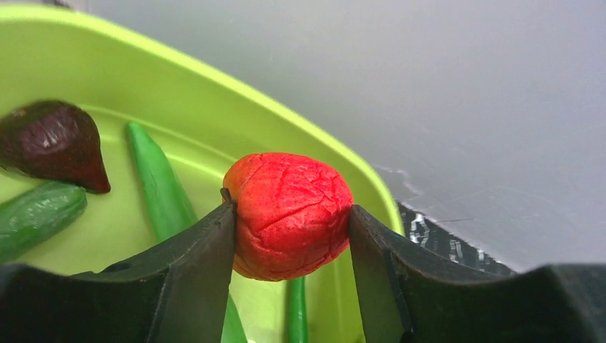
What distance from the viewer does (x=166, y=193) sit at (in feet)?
0.684

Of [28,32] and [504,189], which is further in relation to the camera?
[504,189]

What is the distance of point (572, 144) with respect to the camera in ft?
0.726

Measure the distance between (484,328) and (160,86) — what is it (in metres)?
0.200

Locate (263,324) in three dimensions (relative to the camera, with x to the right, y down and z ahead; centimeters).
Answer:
(-2.5, 10.9, 22.5)

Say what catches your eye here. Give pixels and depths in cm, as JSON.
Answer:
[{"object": "green pod", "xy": [160, 179], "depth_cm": 21.0}, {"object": "dark purple fruit", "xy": [54, 142], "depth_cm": 16.3}, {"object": "lime-green tray", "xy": [214, 86], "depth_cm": 19.0}, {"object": "dark green vegetable", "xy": [36, 214], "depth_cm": 16.3}]

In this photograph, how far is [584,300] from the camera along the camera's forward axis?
0.104ft

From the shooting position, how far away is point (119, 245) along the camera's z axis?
200 millimetres

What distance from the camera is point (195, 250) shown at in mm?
88

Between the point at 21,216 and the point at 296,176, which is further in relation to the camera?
the point at 21,216

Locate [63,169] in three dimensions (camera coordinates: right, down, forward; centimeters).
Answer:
(-13.1, -0.3, 17.1)

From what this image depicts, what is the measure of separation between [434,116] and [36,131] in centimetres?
25.5

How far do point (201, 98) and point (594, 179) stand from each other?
1.003 ft

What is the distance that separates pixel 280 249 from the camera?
0.406 ft

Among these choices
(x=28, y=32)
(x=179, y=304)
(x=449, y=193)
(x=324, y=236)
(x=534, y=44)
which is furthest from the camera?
(x=449, y=193)

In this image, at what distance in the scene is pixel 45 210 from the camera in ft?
0.543

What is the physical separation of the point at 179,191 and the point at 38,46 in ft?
0.357

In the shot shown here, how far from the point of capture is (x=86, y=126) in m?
0.177
